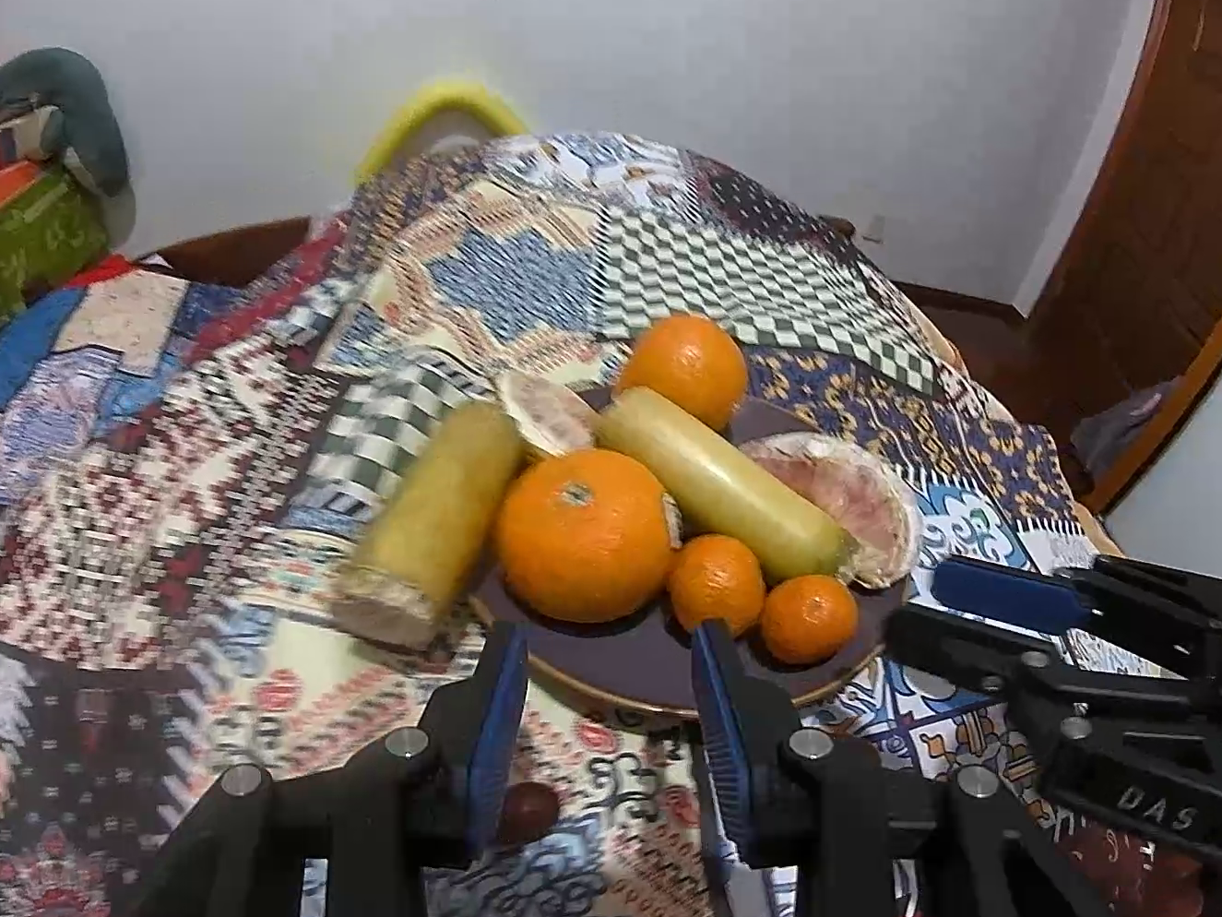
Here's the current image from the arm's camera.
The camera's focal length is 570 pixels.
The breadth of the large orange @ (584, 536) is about 57 mm.
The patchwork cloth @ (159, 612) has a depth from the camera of 162 mm.
